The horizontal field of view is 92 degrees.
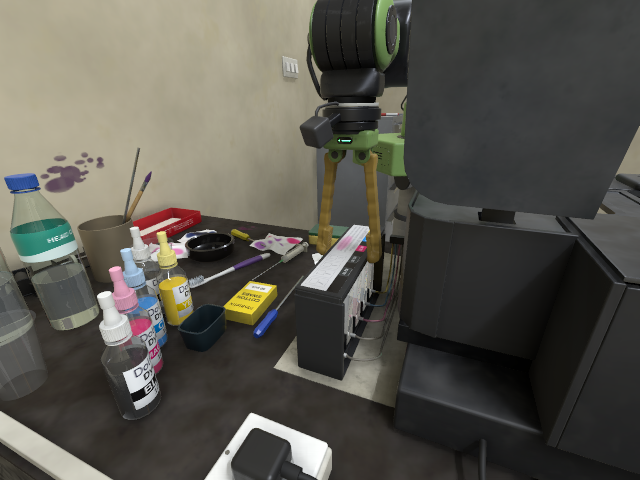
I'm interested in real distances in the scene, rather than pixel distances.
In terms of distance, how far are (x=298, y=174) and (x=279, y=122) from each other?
33.7 centimetres

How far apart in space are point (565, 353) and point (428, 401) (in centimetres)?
12.0

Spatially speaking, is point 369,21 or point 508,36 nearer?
point 508,36

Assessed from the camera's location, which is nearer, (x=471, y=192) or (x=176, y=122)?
(x=471, y=192)

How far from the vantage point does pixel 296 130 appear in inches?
65.78

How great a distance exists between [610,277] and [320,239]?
31.0 centimetres

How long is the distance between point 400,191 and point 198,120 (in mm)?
740

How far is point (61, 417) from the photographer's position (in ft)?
1.14

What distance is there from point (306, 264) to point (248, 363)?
0.950 ft

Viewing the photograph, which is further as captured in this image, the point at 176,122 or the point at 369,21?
the point at 176,122

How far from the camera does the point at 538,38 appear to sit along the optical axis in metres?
0.18

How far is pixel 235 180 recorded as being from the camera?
4.117 feet

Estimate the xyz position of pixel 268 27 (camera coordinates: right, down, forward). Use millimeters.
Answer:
(-218, -900, 1315)

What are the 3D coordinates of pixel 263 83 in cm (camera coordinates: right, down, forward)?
(-24.3, -67.4, 133.7)

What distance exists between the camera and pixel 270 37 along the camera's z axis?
133.8 centimetres

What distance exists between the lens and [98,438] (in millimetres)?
325

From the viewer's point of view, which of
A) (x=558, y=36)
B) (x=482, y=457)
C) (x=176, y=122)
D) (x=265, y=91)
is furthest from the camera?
(x=265, y=91)

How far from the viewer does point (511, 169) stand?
0.23 metres

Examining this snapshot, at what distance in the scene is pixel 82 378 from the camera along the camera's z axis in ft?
1.31

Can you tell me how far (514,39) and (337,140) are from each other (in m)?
0.20

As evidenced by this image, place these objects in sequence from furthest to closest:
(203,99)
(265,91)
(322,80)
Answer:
1. (265,91)
2. (203,99)
3. (322,80)

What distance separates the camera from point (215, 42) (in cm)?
105.3

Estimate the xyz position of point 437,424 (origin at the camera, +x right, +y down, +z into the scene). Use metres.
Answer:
(0.113, 0.177, 0.298)
